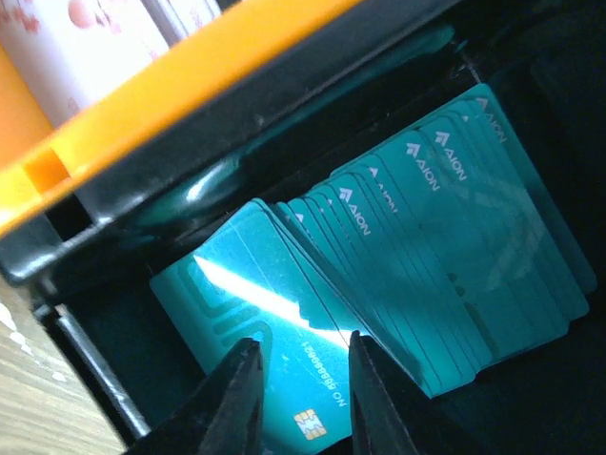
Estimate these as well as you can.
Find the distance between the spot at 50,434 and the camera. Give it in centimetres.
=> 15.5
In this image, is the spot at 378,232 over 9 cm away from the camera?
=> yep
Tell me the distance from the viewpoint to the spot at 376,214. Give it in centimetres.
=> 12.5
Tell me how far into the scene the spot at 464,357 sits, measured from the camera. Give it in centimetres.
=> 12.8
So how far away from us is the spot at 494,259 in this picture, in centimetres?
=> 12.4
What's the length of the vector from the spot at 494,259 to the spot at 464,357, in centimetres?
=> 3.5
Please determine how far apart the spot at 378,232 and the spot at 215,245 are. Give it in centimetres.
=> 5.5
